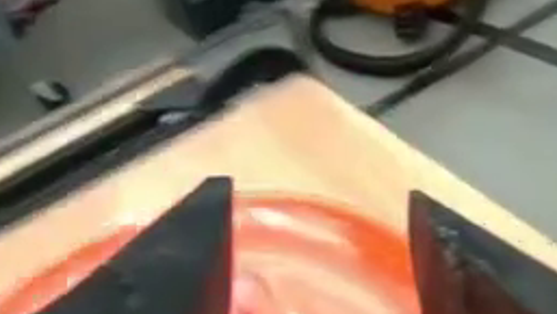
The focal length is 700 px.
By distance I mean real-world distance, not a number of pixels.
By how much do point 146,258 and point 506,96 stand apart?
1962 millimetres

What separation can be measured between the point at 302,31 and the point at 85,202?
7.512 ft

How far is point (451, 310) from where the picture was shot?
9.1 cm

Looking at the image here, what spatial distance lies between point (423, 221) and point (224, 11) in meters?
2.751

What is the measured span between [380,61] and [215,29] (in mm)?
866

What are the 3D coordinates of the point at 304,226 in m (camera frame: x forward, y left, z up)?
(0.214, -0.007, -0.020)

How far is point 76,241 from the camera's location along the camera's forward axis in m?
0.253

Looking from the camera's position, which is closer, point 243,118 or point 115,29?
point 243,118

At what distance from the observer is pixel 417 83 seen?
2108 mm

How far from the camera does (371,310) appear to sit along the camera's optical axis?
19.0cm

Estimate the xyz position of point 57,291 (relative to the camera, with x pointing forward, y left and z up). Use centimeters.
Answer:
(21.2, 6.6, -4.0)

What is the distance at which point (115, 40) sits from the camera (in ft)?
9.527

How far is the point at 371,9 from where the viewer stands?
7.721 ft

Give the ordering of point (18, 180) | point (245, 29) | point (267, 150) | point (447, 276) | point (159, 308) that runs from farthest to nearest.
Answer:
point (245, 29) → point (18, 180) → point (267, 150) → point (447, 276) → point (159, 308)

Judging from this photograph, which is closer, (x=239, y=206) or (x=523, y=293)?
(x=523, y=293)

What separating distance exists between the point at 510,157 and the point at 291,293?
5.404ft

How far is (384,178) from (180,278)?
16.6 cm

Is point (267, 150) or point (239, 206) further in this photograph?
point (267, 150)

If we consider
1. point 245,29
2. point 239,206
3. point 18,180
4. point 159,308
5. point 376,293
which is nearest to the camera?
point 159,308

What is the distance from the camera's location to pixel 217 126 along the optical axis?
0.952 ft

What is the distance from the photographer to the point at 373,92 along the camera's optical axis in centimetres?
213.3

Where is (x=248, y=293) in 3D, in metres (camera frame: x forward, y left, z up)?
(0.203, 0.009, -0.038)

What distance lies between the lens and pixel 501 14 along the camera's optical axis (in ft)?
7.312
